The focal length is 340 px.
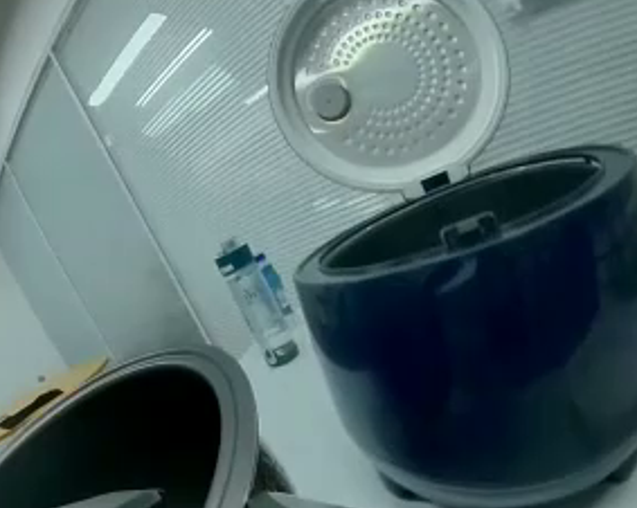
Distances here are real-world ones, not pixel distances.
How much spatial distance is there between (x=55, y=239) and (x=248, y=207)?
1.587 meters

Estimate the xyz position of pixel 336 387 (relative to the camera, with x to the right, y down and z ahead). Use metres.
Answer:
(0.017, 0.096, 0.241)

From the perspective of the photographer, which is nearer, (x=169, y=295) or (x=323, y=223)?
(x=323, y=223)

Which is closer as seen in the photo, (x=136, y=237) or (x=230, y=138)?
(x=230, y=138)

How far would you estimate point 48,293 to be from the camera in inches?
84.44

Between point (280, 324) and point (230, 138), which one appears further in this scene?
point (230, 138)

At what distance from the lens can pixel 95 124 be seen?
141.0 cm

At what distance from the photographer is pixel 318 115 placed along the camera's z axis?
42.5cm

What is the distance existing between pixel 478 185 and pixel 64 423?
413 millimetres

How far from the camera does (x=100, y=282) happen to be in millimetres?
1812

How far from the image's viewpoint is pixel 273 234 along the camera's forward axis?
4.272 ft

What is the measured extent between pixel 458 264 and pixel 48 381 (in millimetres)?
2250

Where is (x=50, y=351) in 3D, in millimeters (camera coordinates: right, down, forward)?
(-2481, 860, 2412)

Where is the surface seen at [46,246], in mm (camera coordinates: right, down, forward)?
(-1897, -142, 1914)

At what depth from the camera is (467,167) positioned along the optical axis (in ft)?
1.262

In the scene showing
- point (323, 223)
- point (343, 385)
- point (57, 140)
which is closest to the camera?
point (343, 385)

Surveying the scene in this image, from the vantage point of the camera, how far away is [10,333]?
2.159 metres

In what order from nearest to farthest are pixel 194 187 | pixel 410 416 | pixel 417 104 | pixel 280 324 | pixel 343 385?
1. pixel 410 416
2. pixel 343 385
3. pixel 417 104
4. pixel 280 324
5. pixel 194 187

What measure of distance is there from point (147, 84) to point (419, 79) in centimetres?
127.8

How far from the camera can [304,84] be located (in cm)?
42.0

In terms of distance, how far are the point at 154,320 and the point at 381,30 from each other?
1.797m

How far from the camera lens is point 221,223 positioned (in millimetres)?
1370

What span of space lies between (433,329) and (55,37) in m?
2.074
